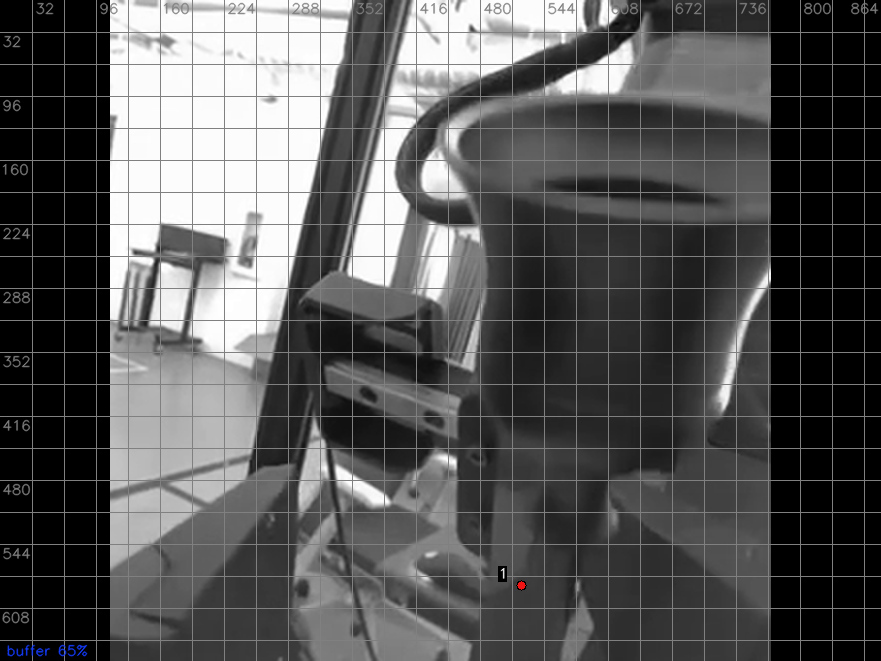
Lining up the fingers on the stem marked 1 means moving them 1.6 cm right and 2.1 cm down.
